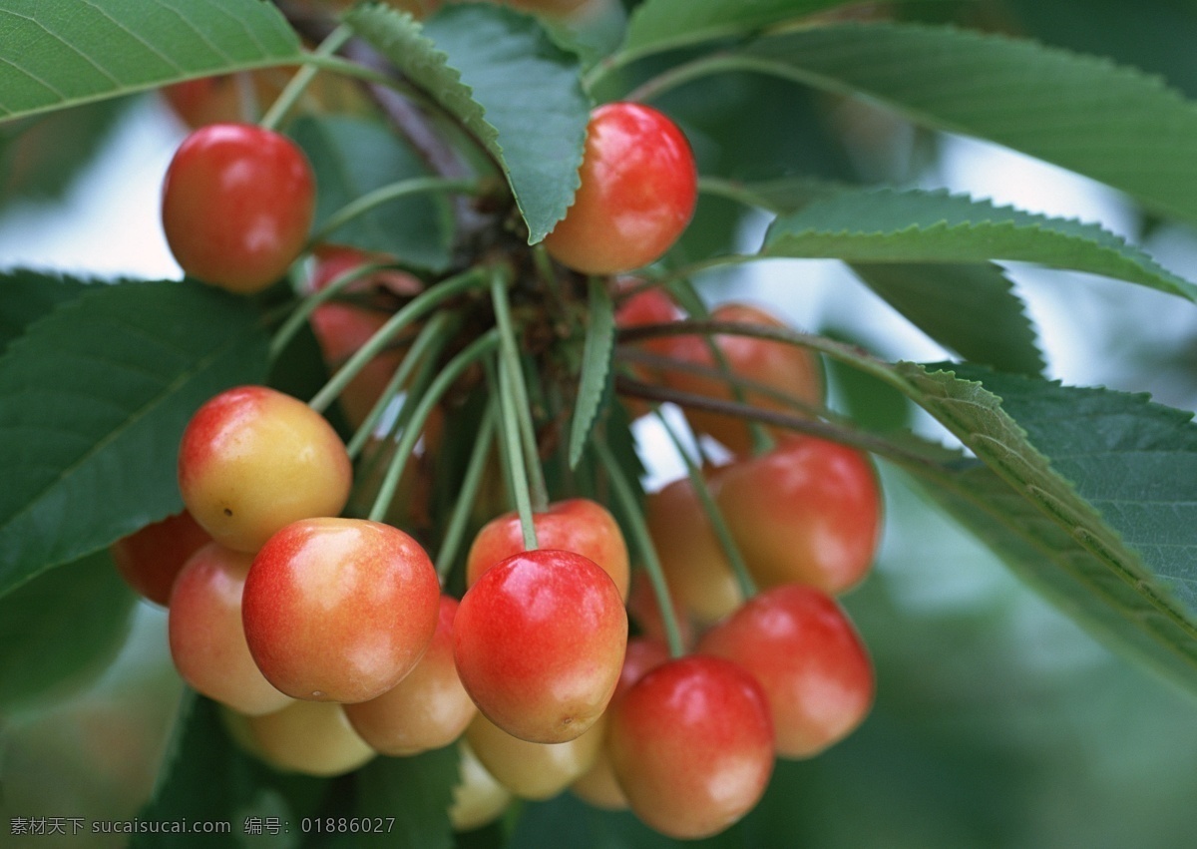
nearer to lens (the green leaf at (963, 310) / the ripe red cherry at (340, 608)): The ripe red cherry
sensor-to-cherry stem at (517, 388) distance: 19.0 centimetres
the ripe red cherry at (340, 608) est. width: 2.0 centimetres
